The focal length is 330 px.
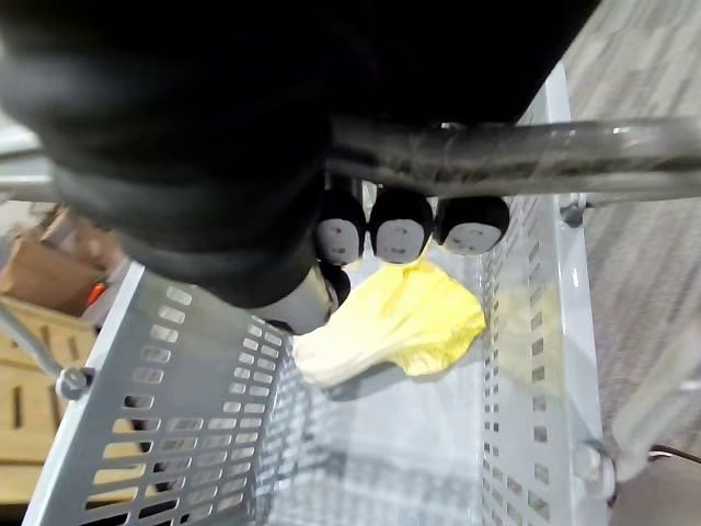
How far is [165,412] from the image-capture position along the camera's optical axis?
0.235 m

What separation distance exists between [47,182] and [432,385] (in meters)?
0.308

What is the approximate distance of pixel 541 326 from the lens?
15.0cm

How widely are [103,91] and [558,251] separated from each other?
15.4 centimetres

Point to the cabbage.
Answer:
[399, 323]

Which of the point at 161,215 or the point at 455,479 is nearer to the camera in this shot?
the point at 161,215

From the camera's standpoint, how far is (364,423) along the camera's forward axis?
1.052 feet

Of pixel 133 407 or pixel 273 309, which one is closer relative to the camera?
pixel 273 309

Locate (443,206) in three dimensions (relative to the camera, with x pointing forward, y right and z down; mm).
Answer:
(89, 27, -19)

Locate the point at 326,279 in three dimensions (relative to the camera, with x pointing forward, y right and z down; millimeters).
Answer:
(101, -4, 1)

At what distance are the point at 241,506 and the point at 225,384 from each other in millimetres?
124

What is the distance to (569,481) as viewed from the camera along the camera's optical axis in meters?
0.110

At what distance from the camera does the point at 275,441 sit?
33.9 cm

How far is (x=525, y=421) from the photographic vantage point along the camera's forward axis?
16.6 centimetres

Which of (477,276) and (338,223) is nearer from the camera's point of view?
(338,223)

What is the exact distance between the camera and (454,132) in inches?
2.52

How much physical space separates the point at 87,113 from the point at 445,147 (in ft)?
0.187

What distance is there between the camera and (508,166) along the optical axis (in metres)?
0.064
